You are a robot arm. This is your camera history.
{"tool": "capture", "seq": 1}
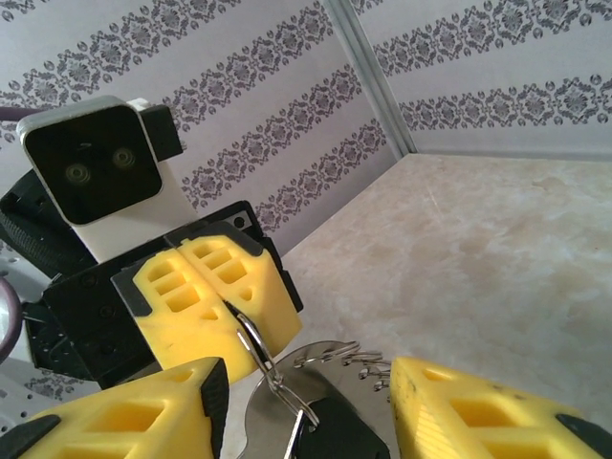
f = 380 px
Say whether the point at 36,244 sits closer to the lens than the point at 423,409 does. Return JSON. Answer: {"result": false}
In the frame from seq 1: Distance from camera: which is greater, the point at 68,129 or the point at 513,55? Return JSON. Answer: {"result": "point at 513,55"}
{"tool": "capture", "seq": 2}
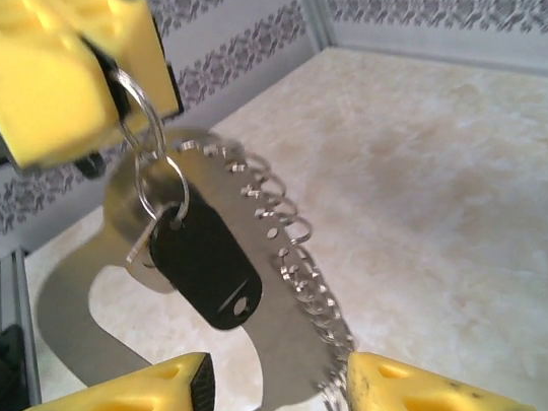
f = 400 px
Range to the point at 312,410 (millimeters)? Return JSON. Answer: {"result_mm": 312}
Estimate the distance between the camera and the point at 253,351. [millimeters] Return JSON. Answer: {"result_mm": 373}
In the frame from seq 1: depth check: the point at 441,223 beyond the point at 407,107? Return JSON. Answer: {"result": false}
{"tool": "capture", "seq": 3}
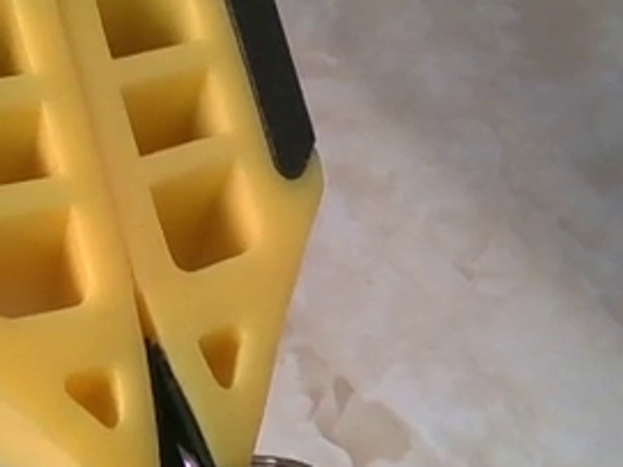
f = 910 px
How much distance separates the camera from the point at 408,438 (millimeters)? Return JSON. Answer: {"result_mm": 338}
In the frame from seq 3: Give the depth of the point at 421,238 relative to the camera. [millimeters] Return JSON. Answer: {"result_mm": 384}
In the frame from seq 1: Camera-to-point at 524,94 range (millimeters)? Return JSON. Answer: {"result_mm": 576}
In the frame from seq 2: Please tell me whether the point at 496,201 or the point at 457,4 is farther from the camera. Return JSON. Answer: {"result": "point at 457,4"}
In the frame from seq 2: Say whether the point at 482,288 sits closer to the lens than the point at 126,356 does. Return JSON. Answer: {"result": true}
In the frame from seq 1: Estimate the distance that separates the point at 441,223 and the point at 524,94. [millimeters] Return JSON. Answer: {"result_mm": 237}
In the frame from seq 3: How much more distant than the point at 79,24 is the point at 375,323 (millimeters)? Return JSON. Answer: {"result_mm": 272}
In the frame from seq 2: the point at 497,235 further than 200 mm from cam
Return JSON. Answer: {"result": true}
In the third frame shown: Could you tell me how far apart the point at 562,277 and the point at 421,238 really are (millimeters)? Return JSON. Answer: {"result_mm": 57}
